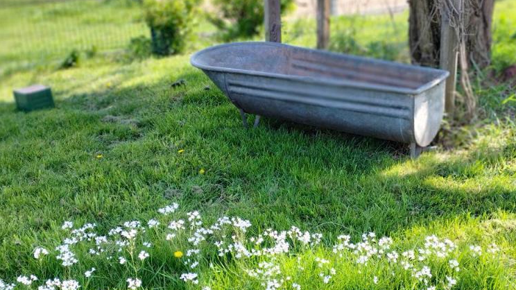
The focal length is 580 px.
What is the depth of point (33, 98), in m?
5.500
